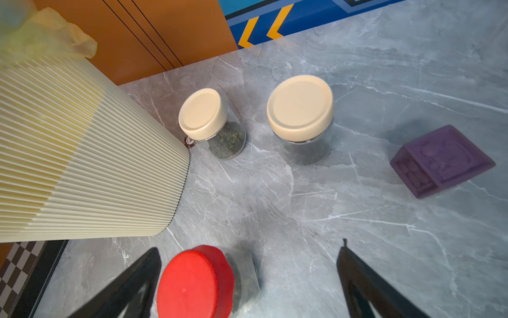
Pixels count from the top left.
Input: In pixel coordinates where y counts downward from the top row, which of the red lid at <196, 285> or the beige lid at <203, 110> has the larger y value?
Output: The red lid.
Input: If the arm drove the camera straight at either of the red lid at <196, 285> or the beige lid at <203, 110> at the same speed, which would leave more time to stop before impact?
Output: The beige lid.
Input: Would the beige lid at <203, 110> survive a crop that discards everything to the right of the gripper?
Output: Yes.
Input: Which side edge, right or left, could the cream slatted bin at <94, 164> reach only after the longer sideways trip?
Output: Right.
